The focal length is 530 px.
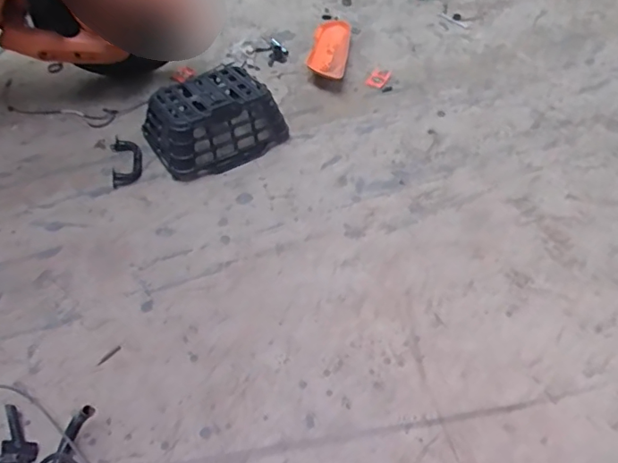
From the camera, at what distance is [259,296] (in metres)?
1.023

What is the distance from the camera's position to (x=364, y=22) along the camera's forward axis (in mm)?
1662

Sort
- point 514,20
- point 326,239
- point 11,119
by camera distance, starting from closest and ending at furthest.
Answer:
point 326,239 < point 11,119 < point 514,20

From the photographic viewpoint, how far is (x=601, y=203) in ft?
3.902

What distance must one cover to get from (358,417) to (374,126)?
0.749 m

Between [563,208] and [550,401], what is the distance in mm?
457

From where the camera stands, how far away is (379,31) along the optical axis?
1628 mm

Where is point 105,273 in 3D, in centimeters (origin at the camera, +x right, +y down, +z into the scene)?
(-40.4, 8.3, 103.1)

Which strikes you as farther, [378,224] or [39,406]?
[378,224]

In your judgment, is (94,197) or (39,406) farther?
(94,197)

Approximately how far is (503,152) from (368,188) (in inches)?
13.59

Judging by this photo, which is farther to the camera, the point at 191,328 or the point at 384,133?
the point at 384,133

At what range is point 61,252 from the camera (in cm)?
105.3

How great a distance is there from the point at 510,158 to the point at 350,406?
723 millimetres

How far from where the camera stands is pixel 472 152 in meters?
1.290

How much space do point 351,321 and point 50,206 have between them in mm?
696

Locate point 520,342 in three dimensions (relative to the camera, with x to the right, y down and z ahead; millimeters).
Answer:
(373, 197, 963)

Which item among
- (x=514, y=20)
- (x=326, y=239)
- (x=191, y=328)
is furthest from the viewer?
(x=514, y=20)

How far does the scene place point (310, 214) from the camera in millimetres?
1163

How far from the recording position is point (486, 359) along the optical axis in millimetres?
941

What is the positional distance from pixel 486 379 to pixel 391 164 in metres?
0.549

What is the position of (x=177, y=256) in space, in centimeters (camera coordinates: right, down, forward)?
(-26.9, 5.2, 106.7)

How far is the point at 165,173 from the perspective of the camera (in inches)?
47.68
